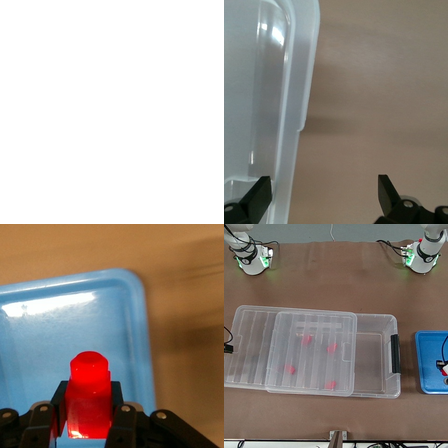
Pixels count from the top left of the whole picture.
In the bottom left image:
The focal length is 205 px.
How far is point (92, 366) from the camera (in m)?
0.14
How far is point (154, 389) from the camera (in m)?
0.31
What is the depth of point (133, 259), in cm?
28.4
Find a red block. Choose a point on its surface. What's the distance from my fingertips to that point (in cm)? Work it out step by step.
Where the fingertips would meet: pixel (89, 401), depth ~ 16.4 cm
Red block: pixel (88, 396), depth ~ 13.1 cm
Forward = object depth - fingertip depth = 13.1 - 16.4 = -3.3 cm
Right of the fingertips ~ 0.2 cm
Down from the fingertips ~ -1.6 cm
Straight-line distance = sqrt(forward**2 + right**2 + down**2) = sqrt((-3.3)**2 + 0.2**2 + (-1.6)**2) = 3.7 cm
